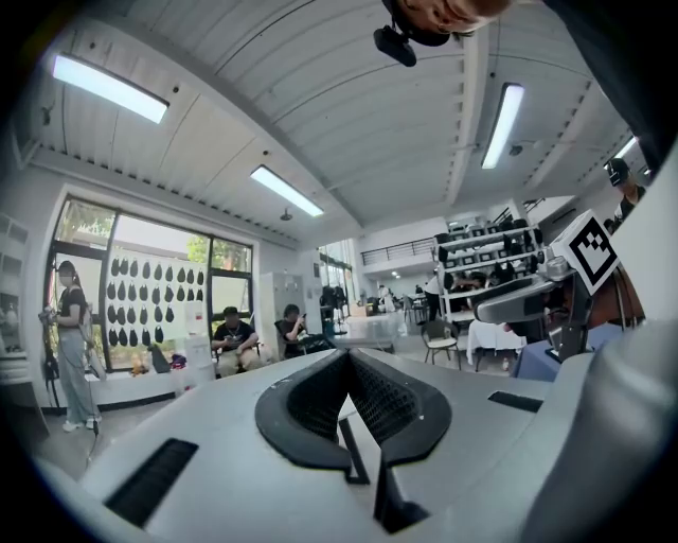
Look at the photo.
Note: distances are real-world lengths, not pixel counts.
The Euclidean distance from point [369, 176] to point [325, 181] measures 65 cm.
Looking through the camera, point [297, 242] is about 422 cm away.
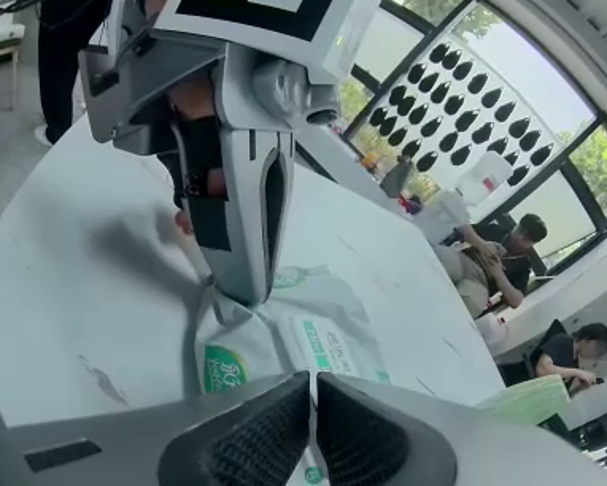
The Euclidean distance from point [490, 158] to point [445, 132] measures 68 cm.
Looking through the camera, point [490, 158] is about 151 cm away.
